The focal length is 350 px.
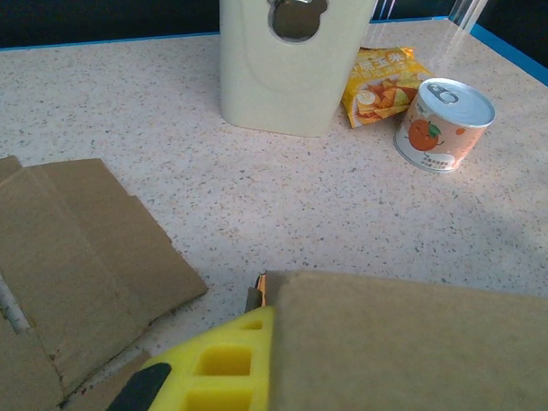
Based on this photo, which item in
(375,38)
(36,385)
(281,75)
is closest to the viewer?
(36,385)

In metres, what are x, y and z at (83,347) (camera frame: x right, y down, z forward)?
(-0.110, 0.082, 0.203)

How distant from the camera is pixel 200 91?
0.388m

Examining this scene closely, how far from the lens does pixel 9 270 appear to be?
9.06 inches

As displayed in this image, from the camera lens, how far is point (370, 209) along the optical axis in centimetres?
31.1

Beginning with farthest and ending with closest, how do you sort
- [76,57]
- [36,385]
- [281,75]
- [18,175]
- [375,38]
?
1. [375,38]
2. [76,57]
3. [281,75]
4. [18,175]
5. [36,385]

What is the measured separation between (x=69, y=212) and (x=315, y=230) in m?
0.185

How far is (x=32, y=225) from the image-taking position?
244mm

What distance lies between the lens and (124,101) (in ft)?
1.183

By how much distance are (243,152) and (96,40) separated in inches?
11.07

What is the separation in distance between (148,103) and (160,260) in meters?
0.191

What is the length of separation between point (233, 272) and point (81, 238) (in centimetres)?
10.9

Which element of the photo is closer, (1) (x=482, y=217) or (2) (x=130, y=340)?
(2) (x=130, y=340)

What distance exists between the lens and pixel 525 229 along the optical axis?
321mm

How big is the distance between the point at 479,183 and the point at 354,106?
150 millimetres

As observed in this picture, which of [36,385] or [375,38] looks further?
[375,38]

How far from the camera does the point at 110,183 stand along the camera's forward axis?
0.281 meters

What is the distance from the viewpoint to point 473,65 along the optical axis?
524 mm

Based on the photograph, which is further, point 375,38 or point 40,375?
point 375,38

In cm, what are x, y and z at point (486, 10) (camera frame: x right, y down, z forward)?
(39.7, -36.5, 63.8)

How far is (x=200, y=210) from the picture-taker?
0.286 m

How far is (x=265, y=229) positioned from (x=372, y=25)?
455mm

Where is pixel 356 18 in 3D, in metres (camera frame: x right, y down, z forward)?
(0.065, -0.146, 0.269)
